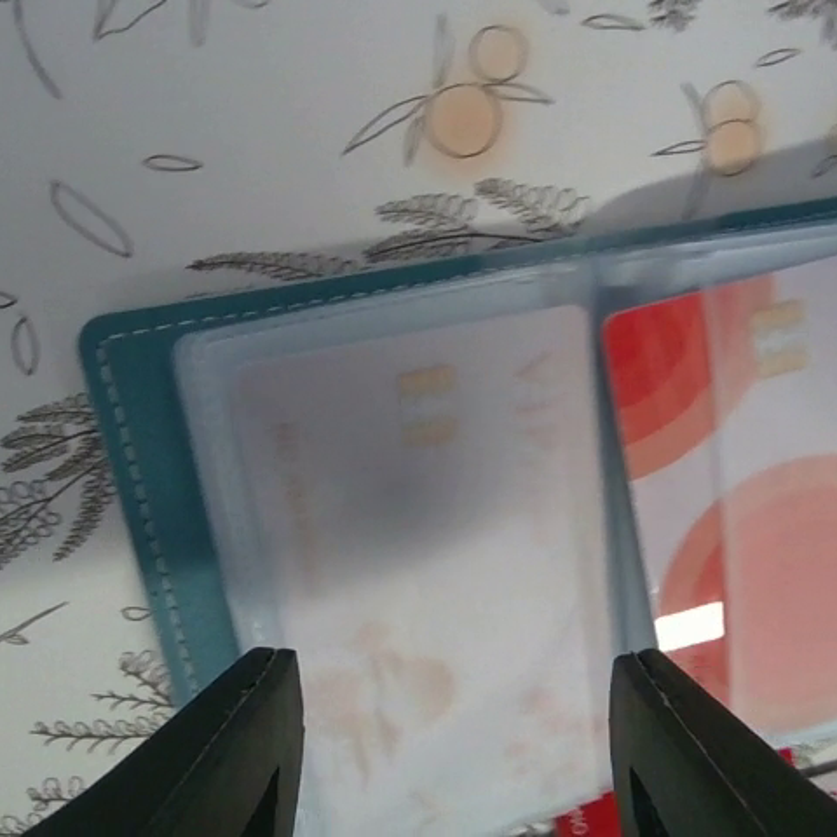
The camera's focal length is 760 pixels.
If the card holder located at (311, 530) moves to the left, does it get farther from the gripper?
yes

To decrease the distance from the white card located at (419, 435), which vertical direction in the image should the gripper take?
up

